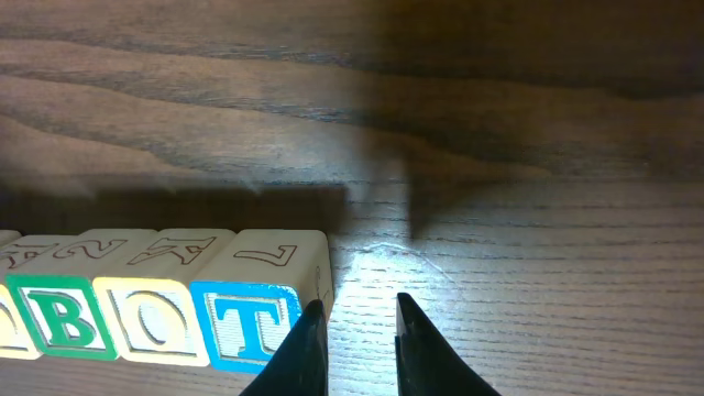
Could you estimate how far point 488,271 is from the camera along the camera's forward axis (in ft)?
0.358

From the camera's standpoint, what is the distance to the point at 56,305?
0.339 ft

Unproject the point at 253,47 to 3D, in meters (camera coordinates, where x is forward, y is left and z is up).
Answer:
(0.098, 0.026, 0.041)

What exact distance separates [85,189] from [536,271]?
15.3cm

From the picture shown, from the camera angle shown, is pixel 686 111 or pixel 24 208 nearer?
pixel 686 111

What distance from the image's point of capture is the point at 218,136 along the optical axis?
10.9 centimetres

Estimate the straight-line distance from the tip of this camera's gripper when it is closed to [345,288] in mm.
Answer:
26

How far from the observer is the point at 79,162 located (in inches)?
4.79

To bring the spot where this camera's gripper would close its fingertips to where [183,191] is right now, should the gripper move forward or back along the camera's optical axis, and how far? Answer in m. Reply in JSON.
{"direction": "forward", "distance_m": 0.024}

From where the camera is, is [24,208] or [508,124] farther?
[24,208]

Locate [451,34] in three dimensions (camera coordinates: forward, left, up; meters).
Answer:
(0.089, -0.026, 0.040)

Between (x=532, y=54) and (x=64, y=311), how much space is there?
0.482 feet

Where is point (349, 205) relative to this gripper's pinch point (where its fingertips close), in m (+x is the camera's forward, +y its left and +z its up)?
(0.015, 0.000, 0.032)

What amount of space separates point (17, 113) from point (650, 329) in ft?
0.703

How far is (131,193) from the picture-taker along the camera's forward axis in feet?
0.402

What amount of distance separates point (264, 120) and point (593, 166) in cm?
9.1

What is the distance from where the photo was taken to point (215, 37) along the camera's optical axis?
0.099 metres

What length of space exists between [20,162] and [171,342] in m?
0.089

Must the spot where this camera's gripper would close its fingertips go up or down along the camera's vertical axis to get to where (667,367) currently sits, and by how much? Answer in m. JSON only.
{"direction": "down", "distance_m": 0.018}

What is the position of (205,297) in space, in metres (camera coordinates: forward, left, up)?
(0.093, 0.038, -0.027)

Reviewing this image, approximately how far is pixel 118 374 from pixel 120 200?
0.089m

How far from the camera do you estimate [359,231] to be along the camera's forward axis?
11.2 cm

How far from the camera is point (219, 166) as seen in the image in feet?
0.370

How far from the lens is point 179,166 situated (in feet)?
0.378

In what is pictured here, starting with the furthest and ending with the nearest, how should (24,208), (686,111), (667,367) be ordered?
(24,208), (667,367), (686,111)

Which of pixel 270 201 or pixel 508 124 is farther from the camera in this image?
pixel 270 201

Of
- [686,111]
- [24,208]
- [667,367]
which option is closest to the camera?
[686,111]
